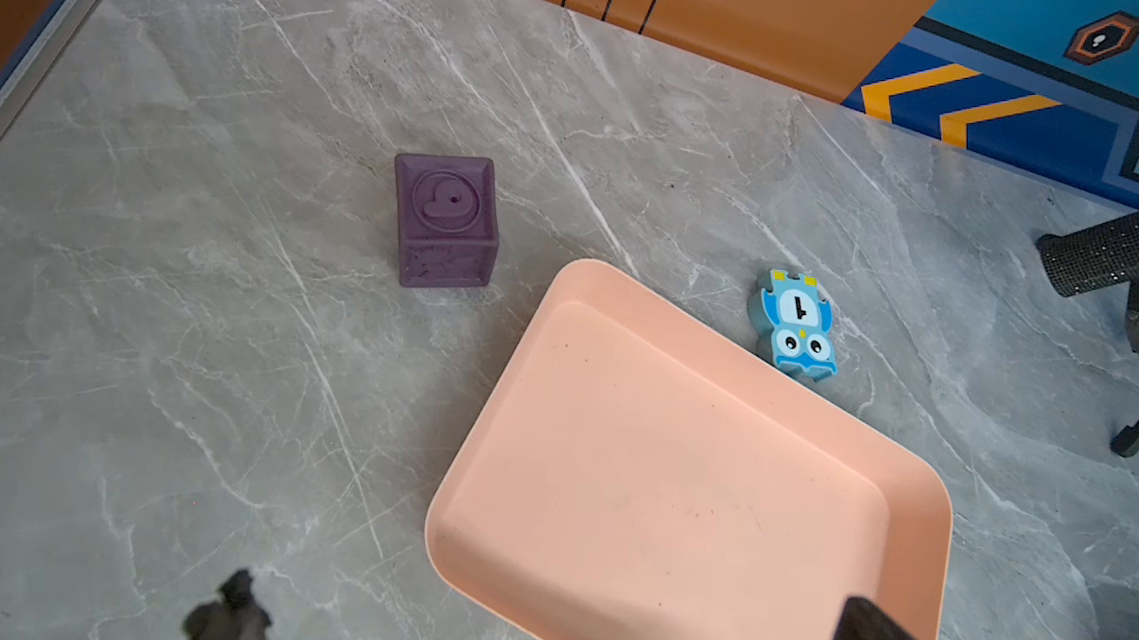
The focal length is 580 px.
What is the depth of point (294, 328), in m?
0.331
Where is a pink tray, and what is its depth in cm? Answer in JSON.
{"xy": [669, 510], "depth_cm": 34.2}
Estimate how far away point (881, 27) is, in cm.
47.5
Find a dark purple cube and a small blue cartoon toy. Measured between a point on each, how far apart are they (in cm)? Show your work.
Dark purple cube: pixel (448, 213), depth ≈ 32.3 cm
Small blue cartoon toy: pixel (791, 311), depth ≈ 39.5 cm
Offset across the image ≈ 22.5 cm
Depth offset = 39.5 − 32.3 = 7.2 cm
Straight-line distance = √(offset across the image² + depth offset²) = √(22.5² + 7.2²) = 23.6 cm
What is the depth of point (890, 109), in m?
0.543
